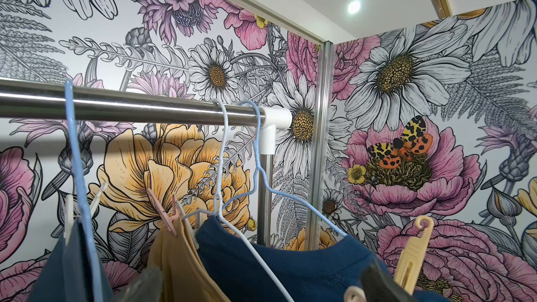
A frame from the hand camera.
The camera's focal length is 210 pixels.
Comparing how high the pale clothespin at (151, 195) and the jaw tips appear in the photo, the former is higher.
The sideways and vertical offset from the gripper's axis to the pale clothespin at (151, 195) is 21.4 centimetres to the left and 14.3 centimetres down.
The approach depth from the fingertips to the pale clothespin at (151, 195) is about 25.9 centimetres.
